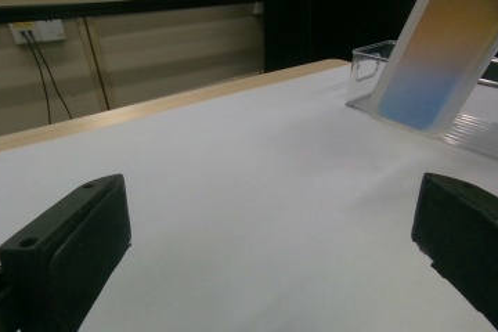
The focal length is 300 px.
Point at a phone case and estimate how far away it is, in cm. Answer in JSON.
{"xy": [455, 31], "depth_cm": 21.4}
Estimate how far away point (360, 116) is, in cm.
38.9
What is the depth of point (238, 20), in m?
1.66
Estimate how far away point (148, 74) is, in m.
1.48
